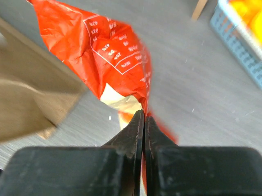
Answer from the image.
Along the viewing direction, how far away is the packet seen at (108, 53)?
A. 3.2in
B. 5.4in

B. 5.4in

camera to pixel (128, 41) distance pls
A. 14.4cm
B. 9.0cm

A. 14.4cm

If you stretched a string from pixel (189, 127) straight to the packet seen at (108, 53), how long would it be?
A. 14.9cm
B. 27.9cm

B. 27.9cm

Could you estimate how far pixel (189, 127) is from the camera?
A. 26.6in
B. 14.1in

B. 14.1in

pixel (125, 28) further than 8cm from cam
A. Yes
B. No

A. Yes

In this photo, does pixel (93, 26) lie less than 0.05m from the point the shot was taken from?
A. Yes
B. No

B. No

